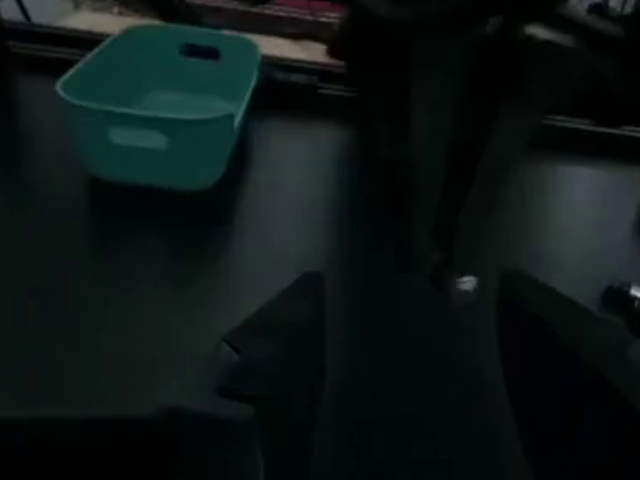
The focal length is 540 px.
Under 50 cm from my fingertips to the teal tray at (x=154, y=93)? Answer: yes
